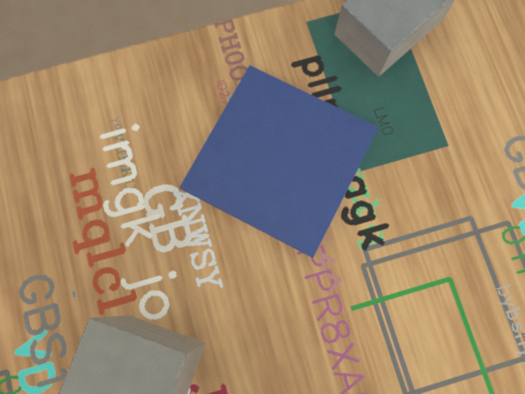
Input: Give your best guess for how wide the tile at 280,160 is.
Output: 3.1 in
